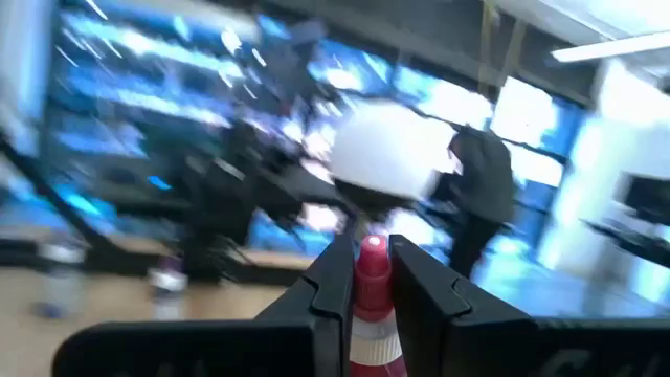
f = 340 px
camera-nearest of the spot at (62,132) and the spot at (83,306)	the spot at (83,306)
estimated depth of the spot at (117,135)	2.63 m
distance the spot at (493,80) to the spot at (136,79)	3.40 m
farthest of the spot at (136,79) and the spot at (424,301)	the spot at (136,79)
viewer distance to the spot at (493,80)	3.62 m
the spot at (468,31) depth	3.40 m
